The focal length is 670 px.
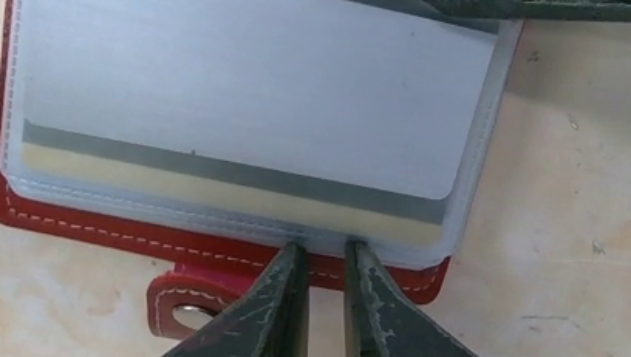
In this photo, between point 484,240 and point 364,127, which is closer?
point 364,127

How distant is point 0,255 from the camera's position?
158mm

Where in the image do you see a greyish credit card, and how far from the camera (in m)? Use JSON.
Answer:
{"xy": [246, 68], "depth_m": 0.130}

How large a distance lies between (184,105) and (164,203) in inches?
0.86

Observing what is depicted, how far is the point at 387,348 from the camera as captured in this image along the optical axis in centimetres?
8.8

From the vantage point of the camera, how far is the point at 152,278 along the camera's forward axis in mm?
160

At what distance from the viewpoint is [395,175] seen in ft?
0.450

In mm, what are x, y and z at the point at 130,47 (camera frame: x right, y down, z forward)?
(-35, -25, 128)

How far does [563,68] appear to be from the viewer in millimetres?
144

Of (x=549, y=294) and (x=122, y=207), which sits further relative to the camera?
(x=549, y=294)

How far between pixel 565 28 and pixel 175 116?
0.084 metres

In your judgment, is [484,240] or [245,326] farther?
[484,240]

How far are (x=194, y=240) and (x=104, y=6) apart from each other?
5.4 cm

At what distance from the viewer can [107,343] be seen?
16.6 cm

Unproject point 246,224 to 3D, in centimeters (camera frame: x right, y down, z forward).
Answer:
(-1.5, 1.0, 14.5)

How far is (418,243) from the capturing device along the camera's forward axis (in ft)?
0.472

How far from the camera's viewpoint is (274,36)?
0.419ft

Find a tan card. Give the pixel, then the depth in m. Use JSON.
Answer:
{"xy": [200, 195], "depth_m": 0.139}

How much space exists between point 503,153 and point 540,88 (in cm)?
1.7
